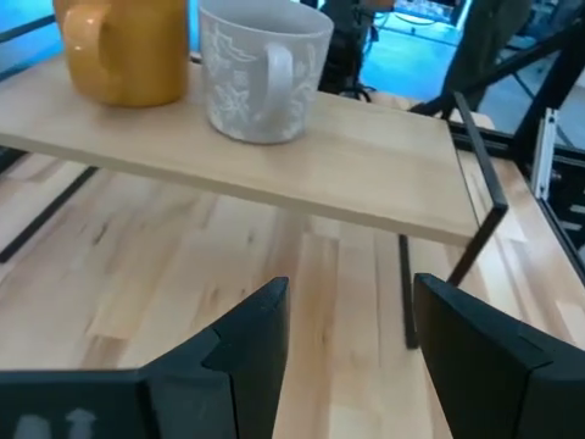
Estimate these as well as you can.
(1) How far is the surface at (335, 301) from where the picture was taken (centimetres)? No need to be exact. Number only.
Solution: 40
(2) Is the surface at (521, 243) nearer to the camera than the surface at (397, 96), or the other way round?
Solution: surface at (521, 243)
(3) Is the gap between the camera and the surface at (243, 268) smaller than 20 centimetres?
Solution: Nope.
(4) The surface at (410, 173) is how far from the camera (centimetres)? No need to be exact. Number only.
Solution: 33
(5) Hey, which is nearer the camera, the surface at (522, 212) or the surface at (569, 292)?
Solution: surface at (569, 292)
